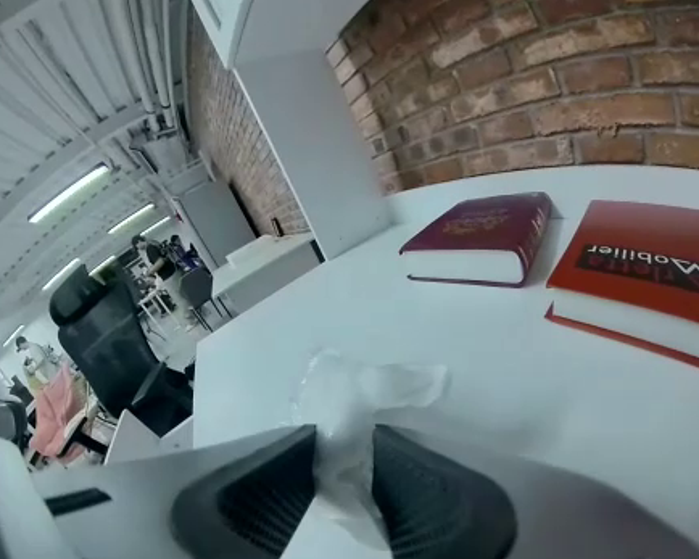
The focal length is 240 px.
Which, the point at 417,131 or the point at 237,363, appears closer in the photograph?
the point at 237,363

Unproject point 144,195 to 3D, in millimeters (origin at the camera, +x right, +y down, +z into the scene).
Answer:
(-3733, -1629, 3599)

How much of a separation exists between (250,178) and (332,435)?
79.46 inches

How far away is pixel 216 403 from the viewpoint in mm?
256

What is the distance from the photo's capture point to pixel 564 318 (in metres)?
0.163

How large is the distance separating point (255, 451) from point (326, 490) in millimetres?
48

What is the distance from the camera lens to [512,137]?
0.381m

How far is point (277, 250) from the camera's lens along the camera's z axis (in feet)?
4.090

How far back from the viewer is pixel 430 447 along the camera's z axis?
7.6 centimetres

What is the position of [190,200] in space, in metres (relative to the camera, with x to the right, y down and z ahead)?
(-1.530, -0.797, 2.086)

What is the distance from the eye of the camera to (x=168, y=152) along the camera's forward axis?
2.960m

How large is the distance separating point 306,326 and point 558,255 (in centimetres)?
34.5

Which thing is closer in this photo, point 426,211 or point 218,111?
point 426,211

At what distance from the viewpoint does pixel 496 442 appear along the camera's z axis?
4.43 inches

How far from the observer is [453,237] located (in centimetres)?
30.0

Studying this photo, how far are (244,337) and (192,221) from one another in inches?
89.86

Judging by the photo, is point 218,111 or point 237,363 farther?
point 218,111
